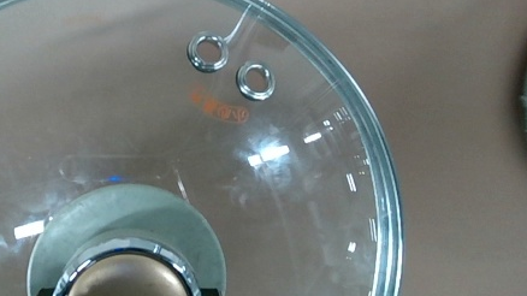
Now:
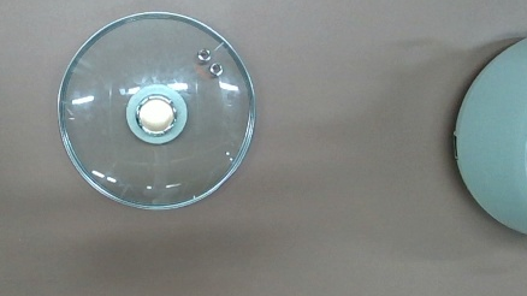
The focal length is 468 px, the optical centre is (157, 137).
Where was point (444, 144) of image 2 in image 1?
[509, 113]
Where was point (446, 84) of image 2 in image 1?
[508, 28]
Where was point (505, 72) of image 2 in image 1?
out of view
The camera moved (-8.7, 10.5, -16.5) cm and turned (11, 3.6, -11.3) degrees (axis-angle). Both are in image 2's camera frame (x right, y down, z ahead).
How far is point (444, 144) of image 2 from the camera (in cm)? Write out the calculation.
Match in image 1: (509, 113)
Lens distortion: small
Without the rotation = (509, 113) rotated by (-11, -3.6, 11.3) degrees = (461, 267)
Disparity in y = 267 - 144 = 123 px
Pixels from centre = 267 - 137 = 130 px
Depth = (focal length * move down - pixels from centre * move ahead) / disparity = (468 * 10.5 - 130 * (-16.5)) / 123 = (4914 - (-2145)) / 123 = 7059 / 123 = 57.4 cm
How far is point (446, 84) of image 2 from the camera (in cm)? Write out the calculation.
Match in image 1: (508, 28)
Lens distortion: small
Without the rotation = (508, 28) rotated by (-11, -3.6, 11.3) degrees = (465, 185)
Disparity in y = 185 - 84 = 101 px
Pixels from centre = 185 - 137 = 48 px
Depth = (focal length * move down - pixels from centre * move ahead) / disparity = (468 * 10.5 - 48 * (-16.5)) / 101 = (4914 - (-792)) / 101 = 5706 / 101 = 56.5 cm
